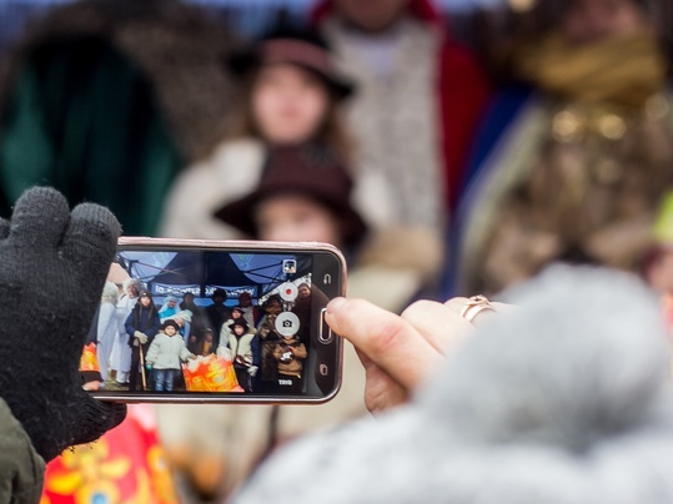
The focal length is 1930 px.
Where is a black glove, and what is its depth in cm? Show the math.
Location: (20, 311)
Edges: (0, 218), (50, 458)
Apparent span = √((50 - 0)² + (458 - 218)²) = 245 px
Physical span ≈ 10.9 cm
Distance from the camera = focal length · physical span / apparent span = 1930 · 10.9 / 245 = 85.9 cm
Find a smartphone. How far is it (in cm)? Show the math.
Location: (217, 322)
Edges: (90, 332), (342, 295)
Apparent span = √((342 - 90)² + (332 - 295)²) = 255 px
Physical span ≈ 12.9 cm
Distance from the camera = focal length · physical span / apparent span = 1930 · 12.9 / 255 = 97.6 cm
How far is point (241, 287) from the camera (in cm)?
98.1
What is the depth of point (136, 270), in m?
0.970
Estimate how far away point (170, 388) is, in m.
0.970
